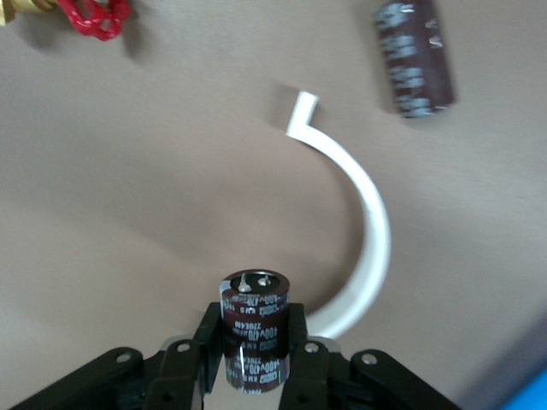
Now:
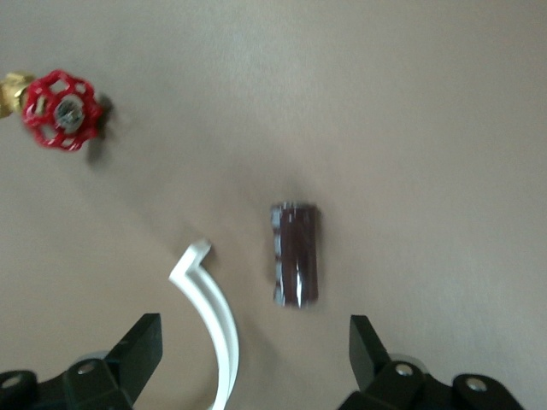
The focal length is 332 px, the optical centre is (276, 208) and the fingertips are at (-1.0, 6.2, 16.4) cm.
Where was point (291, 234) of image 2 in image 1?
[417, 25]
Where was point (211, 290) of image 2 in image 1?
[331, 140]
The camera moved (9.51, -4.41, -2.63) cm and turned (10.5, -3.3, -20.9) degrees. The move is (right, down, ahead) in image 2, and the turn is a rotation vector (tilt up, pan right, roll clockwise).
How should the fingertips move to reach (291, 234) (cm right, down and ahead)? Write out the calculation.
In image 1: (417, 25)
Lens distortion: small
With the camera's turn undone = (417, 25) rotated by (-10.5, 3.3, 20.9) degrees = (474, 154)
Parallax in x = 474 - 291 = 183 px
Pixels from centre = 474 - 276 = 198 px
Depth = (focal length × move right - pixels from centre × move ahead) / parallax = (332 × 9.51 - 198 × (-2.63)) / 183 = (3157.32 - (-520.74)) / 183 = 3678.06 / 183 = 20.1 cm
Right of the camera = (x - centre x) × depth / focal length = (291 - 276) × 20.1 / 332 = 0.9 cm
Down from the camera = (y - centre y) × depth / focal length = (234 - 208) × 20.1 / 332 = 1.6 cm
From the fingertips = (right, down, depth) - fingertips = (0.9, 1.6, 20.1) - (-1.0, 6.2, 16.4) = (1.9, -4.6, 3.7) cm
Between the fingers? no
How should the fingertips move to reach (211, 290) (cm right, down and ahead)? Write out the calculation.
In image 1: (331, 140)
Lens distortion: small
With the camera's turn undone = (331, 140) rotated by (-10.5, 3.3, 20.9) degrees = (359, 227)
Parallax in x = 359 - 211 = 148 px
Pixels from centre = 359 - 276 = 83 px
Depth = (focal length × move right - pixels from centre × move ahead) / parallax = (332 × 9.51 - 83 × (-2.63)) / 148 = (3157.32 - (-218.29)) / 148 = 3375.61 / 148 = 22.8 cm
Right of the camera = (x - centre x) × depth / focal length = (211 - 276) × 22.8 / 332 = -4.5 cm
Down from the camera = (y - centre y) × depth / focal length = (290 - 208) × 22.8 / 332 = 5.6 cm
From the fingertips = (right, down, depth) - fingertips = (-4.5, 5.6, 22.8) - (-1.0, 6.2, 16.4) = (-3.5, -0.6, 6.4) cm
Between the fingers? no
